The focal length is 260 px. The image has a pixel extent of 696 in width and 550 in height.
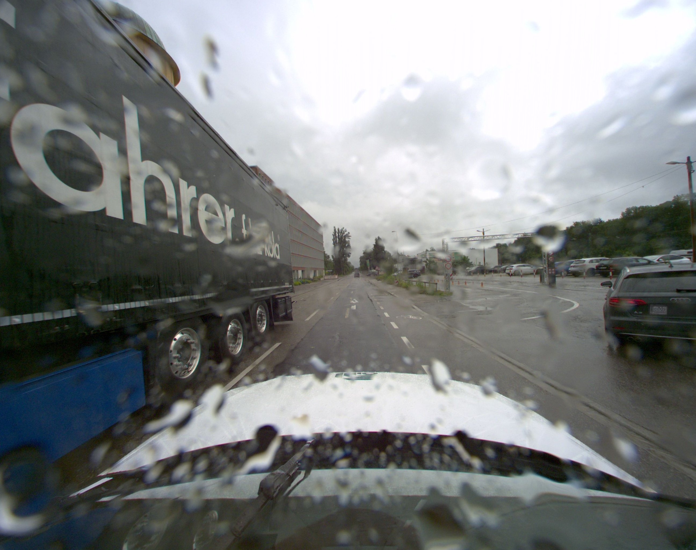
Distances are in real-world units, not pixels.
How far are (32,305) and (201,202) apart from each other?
92.1 inches

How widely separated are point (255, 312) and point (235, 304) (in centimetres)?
136

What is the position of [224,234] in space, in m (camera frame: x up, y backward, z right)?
(0.63, -4.28, -2.10)

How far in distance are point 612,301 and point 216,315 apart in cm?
636

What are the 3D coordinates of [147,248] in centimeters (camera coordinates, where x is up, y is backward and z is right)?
(24, -254, -200)

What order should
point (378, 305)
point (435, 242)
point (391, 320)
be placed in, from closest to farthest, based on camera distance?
1. point (391, 320)
2. point (378, 305)
3. point (435, 242)

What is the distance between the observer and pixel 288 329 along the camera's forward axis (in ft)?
23.1

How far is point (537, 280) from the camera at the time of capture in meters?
21.3

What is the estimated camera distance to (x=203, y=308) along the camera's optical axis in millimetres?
3030

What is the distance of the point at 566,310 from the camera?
8.27 meters

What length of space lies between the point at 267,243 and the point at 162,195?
350 centimetres

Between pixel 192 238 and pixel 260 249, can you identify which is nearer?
pixel 192 238

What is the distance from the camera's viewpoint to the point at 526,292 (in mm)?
13447

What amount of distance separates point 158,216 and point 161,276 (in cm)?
63

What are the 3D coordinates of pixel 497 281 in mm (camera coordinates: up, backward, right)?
(-733, -23055, 12810)

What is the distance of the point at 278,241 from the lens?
740 centimetres

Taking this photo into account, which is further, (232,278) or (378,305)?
(378,305)

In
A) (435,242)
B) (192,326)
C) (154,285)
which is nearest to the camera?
(154,285)

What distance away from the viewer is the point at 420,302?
1257 centimetres

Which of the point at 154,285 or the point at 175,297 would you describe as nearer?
the point at 154,285

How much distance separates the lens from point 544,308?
28.5 ft

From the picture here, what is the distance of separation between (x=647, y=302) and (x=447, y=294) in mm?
11284

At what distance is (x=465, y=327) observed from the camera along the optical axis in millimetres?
7091
